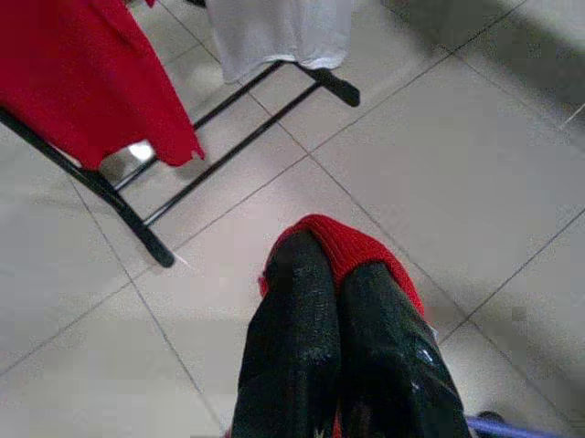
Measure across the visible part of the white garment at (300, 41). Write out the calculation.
True span ≈ 34.7 cm
Edge pixels: (215, 41), (348, 41)
Apparent span = 348 − 215 = 133 px
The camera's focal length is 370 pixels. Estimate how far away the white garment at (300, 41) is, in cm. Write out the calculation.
Distance from the camera = focal length × true span / apparent span = 370 × 34.7 / 133 = 96.5 cm
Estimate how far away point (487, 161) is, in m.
0.938
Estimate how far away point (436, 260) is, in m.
0.867
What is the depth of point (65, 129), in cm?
63.5
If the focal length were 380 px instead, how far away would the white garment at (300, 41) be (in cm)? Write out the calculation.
Distance from the camera = focal length × true span / apparent span = 380 × 34.7 / 133 = 99.1 cm
